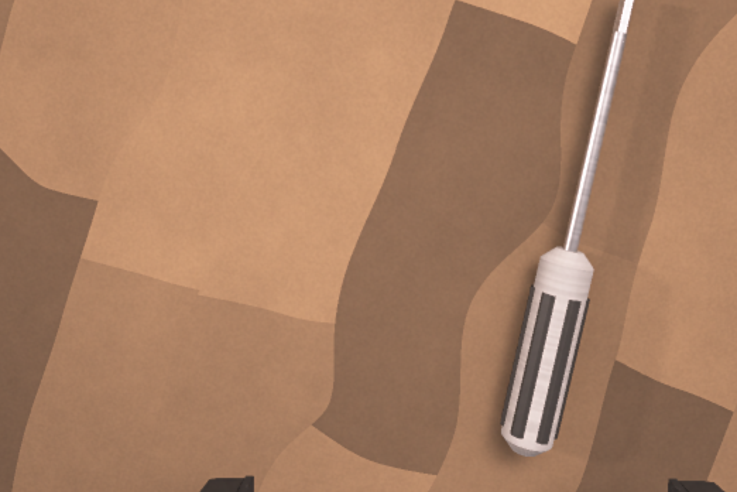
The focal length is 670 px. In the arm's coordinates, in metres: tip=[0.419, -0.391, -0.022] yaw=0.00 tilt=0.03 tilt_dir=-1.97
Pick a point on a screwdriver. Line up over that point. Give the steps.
Screwdriver: pixel (561, 291)
Spot straight below the gripper: (449, 406)
Offset right in the picture ≈ 0.023 m
Offset up in the picture ≈ 0.032 m
Picture right, in the arm's axes = (cos(yaw), sin(yaw)) = (cos(0.00), sin(0.00)) = (1.000, 0.000)
Picture up, in the arm's axes = (-sin(yaw), cos(yaw)) = (0.000, 1.000)
Move = offset right · picture right + offset up · picture up = 0.023 · (1.000, 0.000) + 0.032 · (0.000, 1.000) = (0.023, 0.032) m
Goal = tip + move = (0.419, -0.391) + (0.023, 0.032) = (0.442, -0.359) m
Length of the move = √(0.023² + 0.032²) = 0.039 m
Lined up before the move (within 0.02 m)? 0.039 ≥ 0.02, so no
